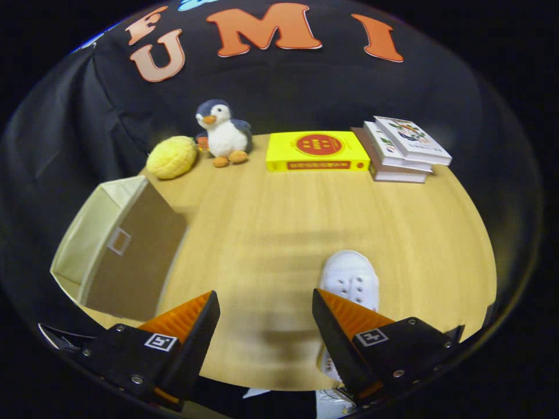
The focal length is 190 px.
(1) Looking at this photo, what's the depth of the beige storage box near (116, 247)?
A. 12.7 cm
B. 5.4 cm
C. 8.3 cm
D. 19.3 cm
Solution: D. 19.3 cm
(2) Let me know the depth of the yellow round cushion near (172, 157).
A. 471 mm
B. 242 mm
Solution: A. 471 mm
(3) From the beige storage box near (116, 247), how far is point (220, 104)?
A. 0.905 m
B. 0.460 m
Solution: B. 0.460 m
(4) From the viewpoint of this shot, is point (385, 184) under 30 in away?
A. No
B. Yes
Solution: B. Yes
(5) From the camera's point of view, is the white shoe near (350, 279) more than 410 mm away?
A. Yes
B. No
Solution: B. No
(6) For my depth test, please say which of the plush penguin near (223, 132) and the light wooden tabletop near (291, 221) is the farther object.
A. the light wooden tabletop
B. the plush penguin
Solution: B. the plush penguin
